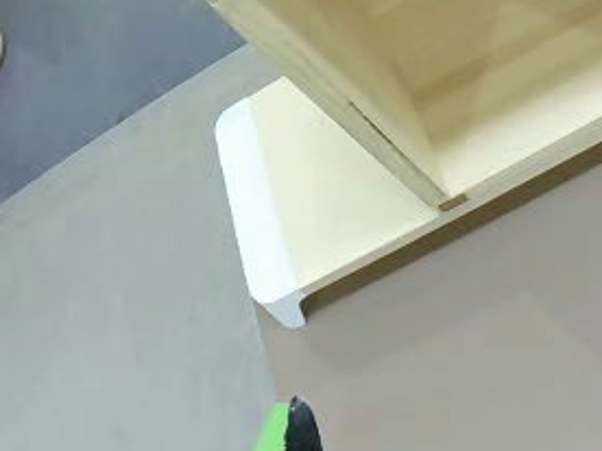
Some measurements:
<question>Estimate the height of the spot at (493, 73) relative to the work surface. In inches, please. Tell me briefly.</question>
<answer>Its height is 3.0 inches.</answer>
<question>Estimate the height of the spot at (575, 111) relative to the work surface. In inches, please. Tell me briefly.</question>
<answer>It's 2.8 inches up.</answer>
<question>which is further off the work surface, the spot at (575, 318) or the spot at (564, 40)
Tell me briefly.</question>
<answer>It's the spot at (564, 40).</answer>
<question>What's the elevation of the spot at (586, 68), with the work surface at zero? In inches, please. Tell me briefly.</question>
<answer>It's 2.9 inches up.</answer>
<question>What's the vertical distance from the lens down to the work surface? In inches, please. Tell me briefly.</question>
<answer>The camera is at 20.9 inches.</answer>
